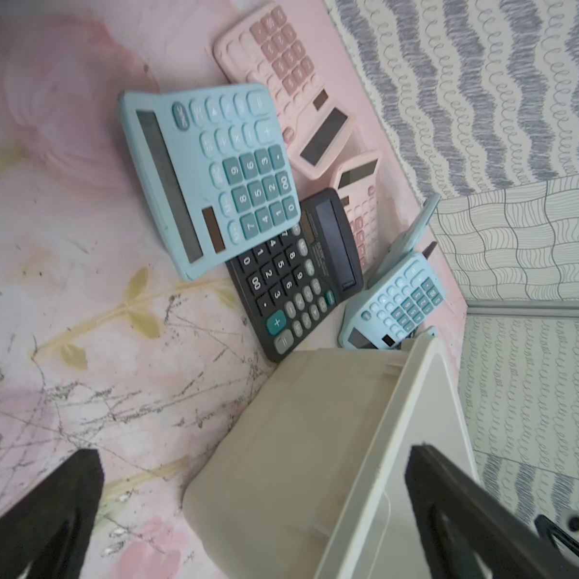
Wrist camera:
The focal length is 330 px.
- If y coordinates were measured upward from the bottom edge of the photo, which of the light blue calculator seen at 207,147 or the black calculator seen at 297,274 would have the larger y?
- the light blue calculator
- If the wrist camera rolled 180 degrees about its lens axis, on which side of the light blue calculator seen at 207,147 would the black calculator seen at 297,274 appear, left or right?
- left
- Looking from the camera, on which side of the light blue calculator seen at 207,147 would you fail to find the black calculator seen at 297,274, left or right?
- left
